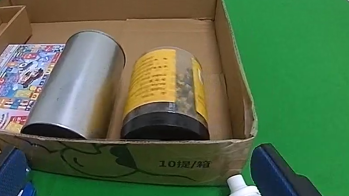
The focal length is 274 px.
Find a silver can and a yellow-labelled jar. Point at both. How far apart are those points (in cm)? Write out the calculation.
Silver can: pixel (77, 89), depth ≈ 27.1 cm
Yellow-labelled jar: pixel (166, 89), depth ≈ 25.0 cm
Gap in the image plane ≈ 8.7 cm
Depth gap = 27.1 - 25.0 = 2.1 cm
Distance = sqrt(gap in the image plane^2 + depth gap^2) = sqrt(8.7^2 + 2.1^2) = 8.9 cm
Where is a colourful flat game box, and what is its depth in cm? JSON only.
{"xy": [12, 85], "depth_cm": 34.6}
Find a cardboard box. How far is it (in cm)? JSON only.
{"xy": [150, 163], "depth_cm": 23.5}
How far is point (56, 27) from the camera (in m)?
0.54
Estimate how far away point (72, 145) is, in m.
0.23
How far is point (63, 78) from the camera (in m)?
0.28
